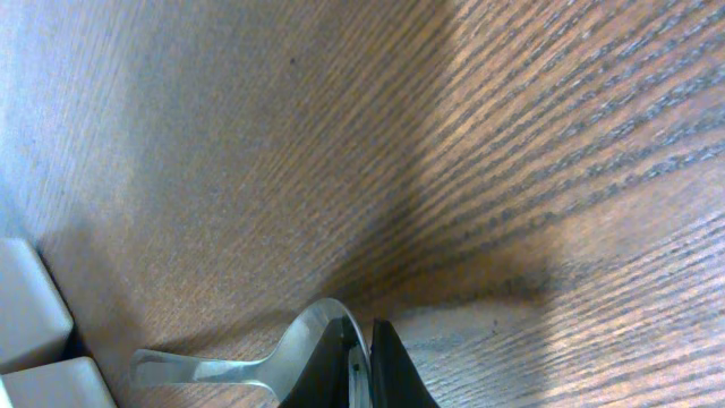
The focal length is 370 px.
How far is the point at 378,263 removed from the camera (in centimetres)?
10.6

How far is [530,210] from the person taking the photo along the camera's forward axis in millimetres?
82

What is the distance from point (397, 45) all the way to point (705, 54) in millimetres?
60

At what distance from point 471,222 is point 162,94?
5.26 inches

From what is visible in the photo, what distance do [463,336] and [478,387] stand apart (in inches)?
0.55

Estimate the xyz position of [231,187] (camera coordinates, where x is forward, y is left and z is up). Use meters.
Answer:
(0.136, 0.047, 0.006)

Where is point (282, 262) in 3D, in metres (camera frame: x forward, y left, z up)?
(0.128, 0.027, -0.021)

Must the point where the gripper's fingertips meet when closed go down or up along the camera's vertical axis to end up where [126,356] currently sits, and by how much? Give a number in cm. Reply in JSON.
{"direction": "down", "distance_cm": 5.5}

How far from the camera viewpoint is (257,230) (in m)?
0.132

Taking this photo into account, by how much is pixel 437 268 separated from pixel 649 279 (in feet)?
0.145

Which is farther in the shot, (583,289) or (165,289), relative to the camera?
(165,289)

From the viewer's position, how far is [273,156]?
0.400ft

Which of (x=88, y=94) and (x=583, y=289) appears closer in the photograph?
(x=583, y=289)

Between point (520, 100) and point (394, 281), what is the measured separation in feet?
0.186

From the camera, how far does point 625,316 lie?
0.247ft

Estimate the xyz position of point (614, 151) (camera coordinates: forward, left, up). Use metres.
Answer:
(0.072, -0.050, 0.010)

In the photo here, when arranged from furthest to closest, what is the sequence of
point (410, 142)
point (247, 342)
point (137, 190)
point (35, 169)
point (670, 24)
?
point (35, 169) > point (137, 190) > point (247, 342) > point (410, 142) > point (670, 24)

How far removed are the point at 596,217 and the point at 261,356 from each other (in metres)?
0.124

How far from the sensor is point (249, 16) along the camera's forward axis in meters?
0.117

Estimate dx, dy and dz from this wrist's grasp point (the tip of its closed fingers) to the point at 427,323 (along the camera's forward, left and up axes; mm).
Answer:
(6, -19, 2)

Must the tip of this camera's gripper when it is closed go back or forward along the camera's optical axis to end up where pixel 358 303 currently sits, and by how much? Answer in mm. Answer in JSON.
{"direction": "forward", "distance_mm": 18}

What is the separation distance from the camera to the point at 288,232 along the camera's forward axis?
124 millimetres

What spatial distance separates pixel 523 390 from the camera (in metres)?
0.089

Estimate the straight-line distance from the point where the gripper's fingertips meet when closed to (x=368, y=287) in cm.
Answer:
1.8

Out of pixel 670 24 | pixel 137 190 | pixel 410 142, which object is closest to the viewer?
pixel 670 24

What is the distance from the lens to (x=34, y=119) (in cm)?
23.0

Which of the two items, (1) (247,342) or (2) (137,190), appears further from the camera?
(2) (137,190)
